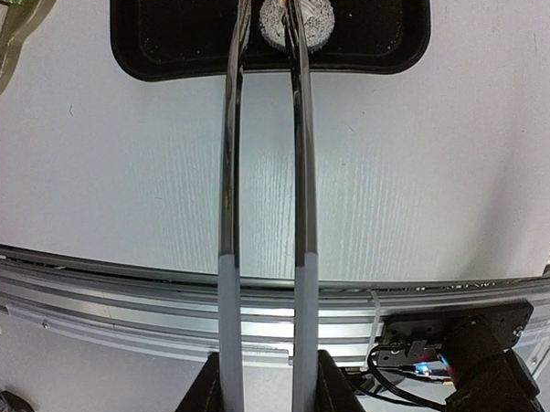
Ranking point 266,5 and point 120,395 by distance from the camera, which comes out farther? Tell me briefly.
Looks like point 120,395.

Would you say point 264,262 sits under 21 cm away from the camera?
no

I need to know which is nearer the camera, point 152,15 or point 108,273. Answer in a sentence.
That's point 152,15.

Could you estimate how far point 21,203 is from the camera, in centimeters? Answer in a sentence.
The camera is 28.1 cm from point 21,203.

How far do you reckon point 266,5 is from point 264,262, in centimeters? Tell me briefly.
Around 21.5 cm, point to point.

